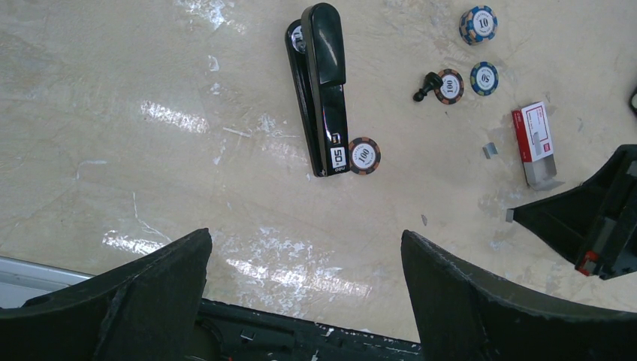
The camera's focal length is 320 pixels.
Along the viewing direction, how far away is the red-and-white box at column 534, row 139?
394 mm

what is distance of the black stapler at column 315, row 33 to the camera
252 mm

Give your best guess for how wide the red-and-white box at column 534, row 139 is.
41 mm

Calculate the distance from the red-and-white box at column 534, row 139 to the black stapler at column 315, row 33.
308 mm

